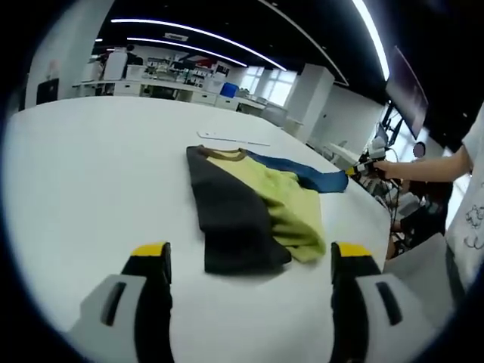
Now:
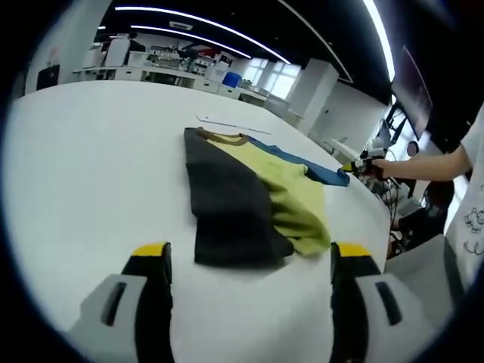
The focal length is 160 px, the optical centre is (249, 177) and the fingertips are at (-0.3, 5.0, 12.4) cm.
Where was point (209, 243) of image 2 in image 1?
[215, 254]
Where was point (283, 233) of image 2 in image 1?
[281, 242]
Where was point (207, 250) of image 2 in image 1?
[213, 261]
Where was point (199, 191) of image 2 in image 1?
[204, 208]
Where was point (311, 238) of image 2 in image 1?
[308, 246]
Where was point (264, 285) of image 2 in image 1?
[265, 290]
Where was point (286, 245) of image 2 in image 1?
[285, 255]
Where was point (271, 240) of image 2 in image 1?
[270, 251]
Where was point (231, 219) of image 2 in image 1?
[234, 233]
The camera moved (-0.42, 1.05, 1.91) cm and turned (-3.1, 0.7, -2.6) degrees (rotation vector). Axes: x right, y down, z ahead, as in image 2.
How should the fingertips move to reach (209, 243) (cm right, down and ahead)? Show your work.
In image 1: (215, 254)
Lens distortion: small
Without the rotation = (215, 254) rotated by (3.1, -0.7, 2.6) degrees = (211, 242)
Disparity in x = 211 - 209 = 2 px, too small to triangulate
Depth by eye ≈ 14.3 cm
Right of the camera ≈ -3.8 cm
Down from the camera ≈ 6.4 cm
Offset = (right, down, depth) - fingertips = (-3.8, 6.4, 14.3) - (-0.3, 5.0, 12.4) = (-3.5, 1.4, 1.9) cm
Between the fingers? no
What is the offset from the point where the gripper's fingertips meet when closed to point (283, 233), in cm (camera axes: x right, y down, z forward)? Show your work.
In image 1: (281, 242)
Lens distortion: small
Without the rotation = (281, 242) rotated by (3.1, -0.7, 2.6) degrees = (276, 233)
Disparity in x = 276 - 283 = -7 px, too small to triangulate
Depth by eye ≈ 18.8 cm
Right of the camera ≈ 4.3 cm
Down from the camera ≈ 7.0 cm
Offset = (right, down, depth) - fingertips = (4.3, 7.0, 18.8) - (-0.3, 5.0, 12.4) = (4.6, 2.0, 6.4) cm
Between the fingers? no
